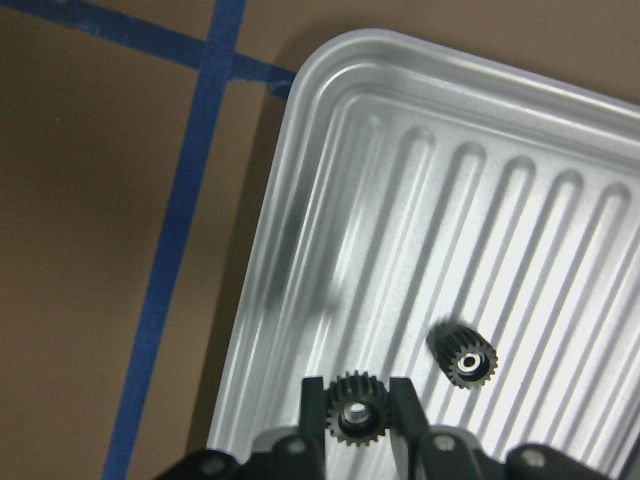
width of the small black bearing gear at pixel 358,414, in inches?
approximately 0.7 in

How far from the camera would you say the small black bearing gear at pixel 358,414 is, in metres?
approximately 0.145 m

